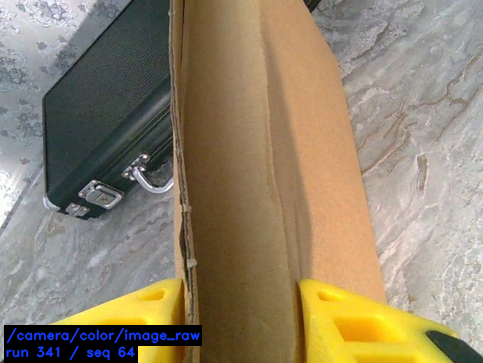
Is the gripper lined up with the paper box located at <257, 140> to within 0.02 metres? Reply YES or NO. NO
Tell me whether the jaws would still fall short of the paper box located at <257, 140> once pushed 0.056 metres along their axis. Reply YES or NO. NO
